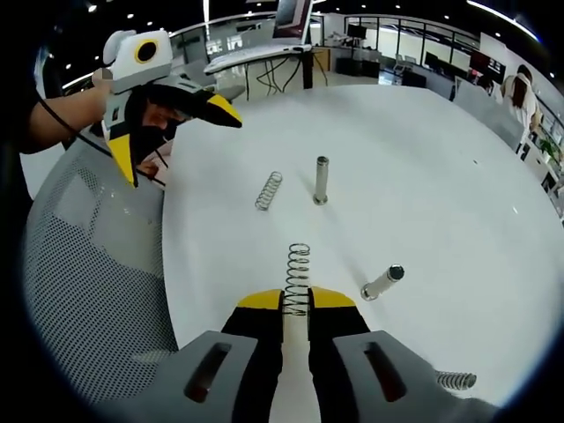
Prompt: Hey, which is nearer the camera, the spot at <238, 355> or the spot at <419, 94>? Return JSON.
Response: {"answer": "spot at <238, 355>"}

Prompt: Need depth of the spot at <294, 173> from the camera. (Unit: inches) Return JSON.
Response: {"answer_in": 9.7}

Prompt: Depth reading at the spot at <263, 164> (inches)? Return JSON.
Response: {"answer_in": 10.4}

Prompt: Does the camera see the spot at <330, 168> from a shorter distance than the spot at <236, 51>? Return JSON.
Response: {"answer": true}

